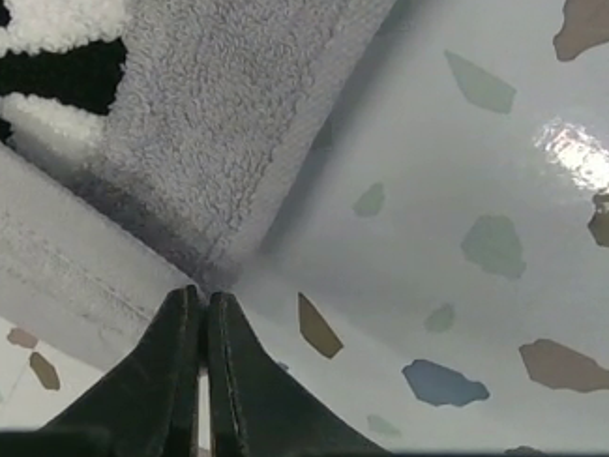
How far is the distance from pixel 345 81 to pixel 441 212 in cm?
3.3

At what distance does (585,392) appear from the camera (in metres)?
0.165

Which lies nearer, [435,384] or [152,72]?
[152,72]

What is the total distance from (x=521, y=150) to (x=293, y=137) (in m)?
0.042

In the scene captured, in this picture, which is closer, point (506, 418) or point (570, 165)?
point (570, 165)

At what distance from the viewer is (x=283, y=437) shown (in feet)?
0.259

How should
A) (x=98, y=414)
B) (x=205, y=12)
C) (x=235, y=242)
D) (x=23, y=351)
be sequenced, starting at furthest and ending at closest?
(x=23, y=351)
(x=235, y=242)
(x=205, y=12)
(x=98, y=414)

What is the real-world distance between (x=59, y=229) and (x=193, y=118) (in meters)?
0.044

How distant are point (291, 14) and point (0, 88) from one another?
0.065 metres

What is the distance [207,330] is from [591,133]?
76 mm

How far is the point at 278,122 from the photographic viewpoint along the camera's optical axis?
0.143 m

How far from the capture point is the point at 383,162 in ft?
0.483

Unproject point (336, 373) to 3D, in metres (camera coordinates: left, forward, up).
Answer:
(-0.007, 0.178, -0.034)

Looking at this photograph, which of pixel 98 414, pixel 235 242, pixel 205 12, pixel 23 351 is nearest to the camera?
pixel 98 414

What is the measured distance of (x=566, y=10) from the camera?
0.126 metres

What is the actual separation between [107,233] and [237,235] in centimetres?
2.9

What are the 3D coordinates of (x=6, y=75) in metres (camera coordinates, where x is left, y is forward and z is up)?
(0.062, 0.148, 0.032)

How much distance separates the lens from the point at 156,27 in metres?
0.137

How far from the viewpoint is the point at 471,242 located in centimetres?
15.2

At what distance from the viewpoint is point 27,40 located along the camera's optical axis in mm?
143

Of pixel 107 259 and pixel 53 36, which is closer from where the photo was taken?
pixel 53 36

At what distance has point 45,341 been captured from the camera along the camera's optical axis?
189mm

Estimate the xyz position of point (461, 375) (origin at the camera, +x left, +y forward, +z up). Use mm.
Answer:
(-35, 170, -33)
